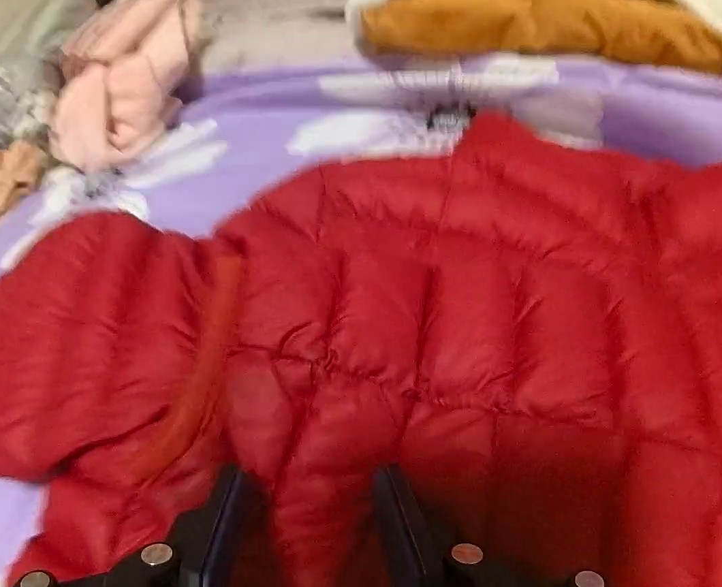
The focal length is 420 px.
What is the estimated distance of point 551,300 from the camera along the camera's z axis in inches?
6.28

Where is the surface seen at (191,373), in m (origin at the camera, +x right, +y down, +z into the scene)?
(-0.060, 0.027, 0.139)

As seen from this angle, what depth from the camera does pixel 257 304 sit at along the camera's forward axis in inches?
6.28

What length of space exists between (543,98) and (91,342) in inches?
12.59

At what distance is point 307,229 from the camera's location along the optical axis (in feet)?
0.623

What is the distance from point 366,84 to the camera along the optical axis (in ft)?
1.122

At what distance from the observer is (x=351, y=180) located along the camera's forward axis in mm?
212

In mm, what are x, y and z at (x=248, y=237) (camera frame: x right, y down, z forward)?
(-50, -27, 188)

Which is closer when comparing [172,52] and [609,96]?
[609,96]

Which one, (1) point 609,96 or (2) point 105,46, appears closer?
(1) point 609,96

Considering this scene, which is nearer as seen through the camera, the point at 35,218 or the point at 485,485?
the point at 485,485

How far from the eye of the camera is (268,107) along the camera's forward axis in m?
0.401

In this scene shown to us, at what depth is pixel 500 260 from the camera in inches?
6.95

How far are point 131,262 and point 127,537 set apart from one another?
0.404 ft

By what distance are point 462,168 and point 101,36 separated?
1.493 feet

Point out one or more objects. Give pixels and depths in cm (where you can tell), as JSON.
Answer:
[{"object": "orange garment", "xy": [517, 16]}, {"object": "red quilted puffer jacket", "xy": [450, 323], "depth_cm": 15.2}]

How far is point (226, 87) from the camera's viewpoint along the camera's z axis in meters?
0.428

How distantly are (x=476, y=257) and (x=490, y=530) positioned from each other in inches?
4.33
